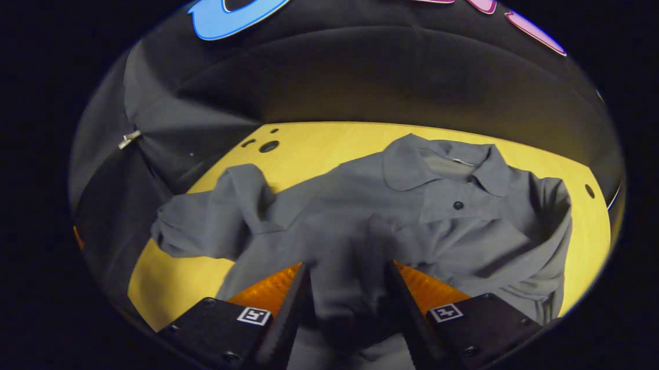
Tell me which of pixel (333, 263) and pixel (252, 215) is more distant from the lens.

Pixel (252, 215).

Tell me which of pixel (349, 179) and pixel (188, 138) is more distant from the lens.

Pixel (188, 138).

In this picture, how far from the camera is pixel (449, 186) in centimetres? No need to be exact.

23 cm.

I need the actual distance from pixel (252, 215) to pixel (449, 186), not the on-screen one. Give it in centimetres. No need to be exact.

27 cm.

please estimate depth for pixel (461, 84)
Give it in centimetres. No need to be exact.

22 cm.

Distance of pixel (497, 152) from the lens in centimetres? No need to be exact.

24 cm.

